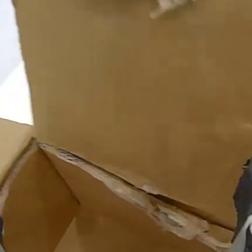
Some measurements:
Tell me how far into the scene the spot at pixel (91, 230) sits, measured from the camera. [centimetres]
Approx. 31.8 centimetres
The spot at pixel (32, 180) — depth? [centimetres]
Approx. 21.6 centimetres
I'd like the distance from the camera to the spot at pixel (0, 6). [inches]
Approx. 64.5 inches
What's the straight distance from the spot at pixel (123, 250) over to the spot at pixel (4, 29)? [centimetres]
Approx. 154.5 centimetres
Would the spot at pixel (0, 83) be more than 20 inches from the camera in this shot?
Yes
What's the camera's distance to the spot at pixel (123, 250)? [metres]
Approx. 0.305 metres
